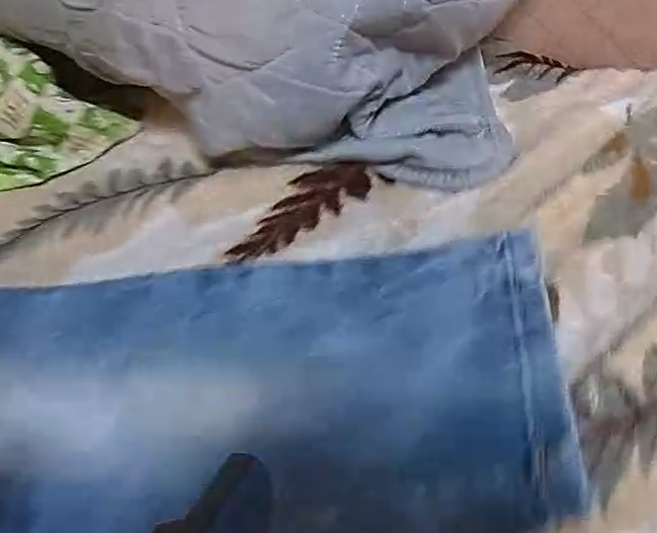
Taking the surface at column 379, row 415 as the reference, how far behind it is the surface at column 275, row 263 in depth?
7.1 cm
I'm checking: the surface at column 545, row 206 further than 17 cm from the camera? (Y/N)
Y
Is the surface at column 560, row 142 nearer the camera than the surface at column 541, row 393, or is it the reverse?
the surface at column 541, row 393
